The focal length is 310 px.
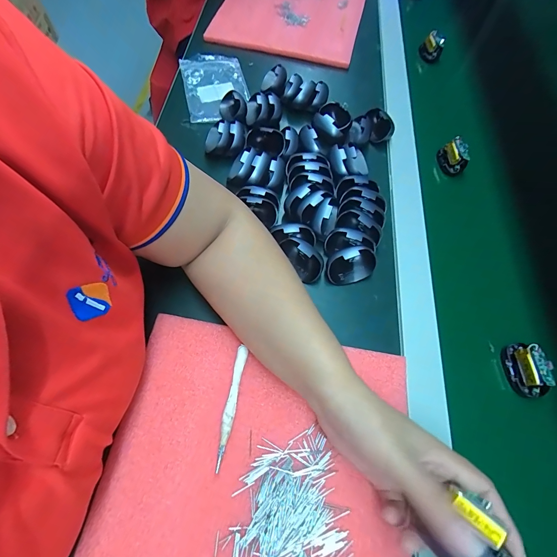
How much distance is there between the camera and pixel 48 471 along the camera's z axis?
180 millimetres

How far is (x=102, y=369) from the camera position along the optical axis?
0.690 feet

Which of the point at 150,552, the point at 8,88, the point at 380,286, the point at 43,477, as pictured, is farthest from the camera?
the point at 380,286

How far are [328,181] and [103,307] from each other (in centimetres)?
30.0

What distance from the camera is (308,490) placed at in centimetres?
26.3

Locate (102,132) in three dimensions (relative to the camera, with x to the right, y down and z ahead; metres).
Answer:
(-0.108, -0.089, 0.190)

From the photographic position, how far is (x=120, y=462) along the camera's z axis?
0.26 m

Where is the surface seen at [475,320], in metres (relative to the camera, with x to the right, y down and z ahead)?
(0.785, 0.167, 1.252)

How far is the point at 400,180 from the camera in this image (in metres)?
0.53

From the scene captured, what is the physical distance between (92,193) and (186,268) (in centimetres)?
15.0

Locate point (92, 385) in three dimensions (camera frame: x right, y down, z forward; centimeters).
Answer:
(-12.5, 7.2, 20.4)

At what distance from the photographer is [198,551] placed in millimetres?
241

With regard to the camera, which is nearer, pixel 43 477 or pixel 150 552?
pixel 43 477

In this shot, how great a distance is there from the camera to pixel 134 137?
0.21m

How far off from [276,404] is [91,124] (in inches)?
10.31

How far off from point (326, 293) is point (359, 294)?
0.04m

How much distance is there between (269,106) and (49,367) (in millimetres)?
436

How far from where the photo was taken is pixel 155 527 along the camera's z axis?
9.66 inches

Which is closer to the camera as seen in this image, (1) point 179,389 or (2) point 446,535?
(2) point 446,535

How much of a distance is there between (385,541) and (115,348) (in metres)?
0.26

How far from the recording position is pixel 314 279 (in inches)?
14.38

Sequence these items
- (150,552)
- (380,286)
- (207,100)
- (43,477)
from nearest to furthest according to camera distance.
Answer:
1. (43,477)
2. (150,552)
3. (380,286)
4. (207,100)

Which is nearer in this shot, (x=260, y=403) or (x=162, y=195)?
(x=162, y=195)
